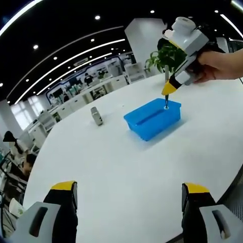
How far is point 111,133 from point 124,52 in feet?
18.220

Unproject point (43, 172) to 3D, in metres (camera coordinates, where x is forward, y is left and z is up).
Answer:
(0.359, 0.376, -0.226)

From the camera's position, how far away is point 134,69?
270.3 centimetres

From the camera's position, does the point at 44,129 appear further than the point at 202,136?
Yes

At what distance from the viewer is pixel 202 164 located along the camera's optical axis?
16.6cm

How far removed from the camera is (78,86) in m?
4.948

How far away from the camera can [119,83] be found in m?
2.684

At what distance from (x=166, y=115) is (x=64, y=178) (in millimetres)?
391

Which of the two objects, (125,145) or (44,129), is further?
(44,129)

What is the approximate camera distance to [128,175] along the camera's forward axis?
0.225 metres

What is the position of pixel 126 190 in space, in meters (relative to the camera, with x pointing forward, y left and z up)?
(0.193, -0.008, -0.146)

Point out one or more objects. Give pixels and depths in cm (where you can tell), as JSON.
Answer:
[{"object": "tweezers", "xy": [166, 99]}, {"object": "plant", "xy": [165, 56], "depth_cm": 56.1}]

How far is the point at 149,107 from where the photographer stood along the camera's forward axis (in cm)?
39.6

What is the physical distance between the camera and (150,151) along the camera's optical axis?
26.4 centimetres

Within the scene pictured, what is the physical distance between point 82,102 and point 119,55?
367.6cm

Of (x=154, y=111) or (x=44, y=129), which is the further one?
(x=44, y=129)

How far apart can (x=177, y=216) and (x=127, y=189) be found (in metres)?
0.122

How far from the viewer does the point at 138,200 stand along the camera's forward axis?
0.536 ft
